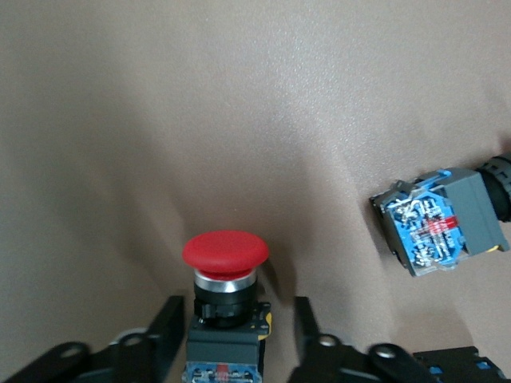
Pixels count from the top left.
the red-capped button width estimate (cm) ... 4
